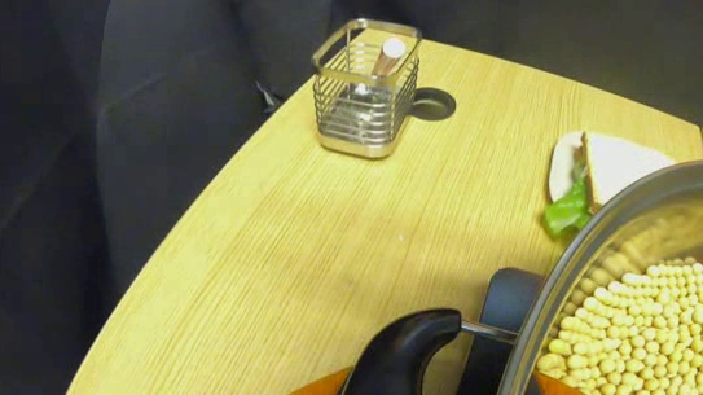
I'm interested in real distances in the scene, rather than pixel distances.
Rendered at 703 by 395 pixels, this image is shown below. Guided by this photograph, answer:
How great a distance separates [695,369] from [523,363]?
11.9 centimetres

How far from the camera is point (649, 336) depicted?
14.6cm

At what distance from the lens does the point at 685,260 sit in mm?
166

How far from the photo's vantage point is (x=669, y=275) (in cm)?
16.3

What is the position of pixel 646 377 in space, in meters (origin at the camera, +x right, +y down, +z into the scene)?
(0.128, 0.094, 0.134)

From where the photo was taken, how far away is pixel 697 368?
0.433 ft

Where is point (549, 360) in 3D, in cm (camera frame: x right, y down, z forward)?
(7.8, 7.7, 14.3)

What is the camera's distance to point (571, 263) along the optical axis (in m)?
0.125

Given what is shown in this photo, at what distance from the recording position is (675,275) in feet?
0.534

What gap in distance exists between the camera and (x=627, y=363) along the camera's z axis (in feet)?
0.461

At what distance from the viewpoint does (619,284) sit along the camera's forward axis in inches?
6.39

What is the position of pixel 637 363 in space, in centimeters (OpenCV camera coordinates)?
(12.4, 8.7, 13.9)

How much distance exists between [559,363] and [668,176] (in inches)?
4.07

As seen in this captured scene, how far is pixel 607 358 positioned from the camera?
0.470ft
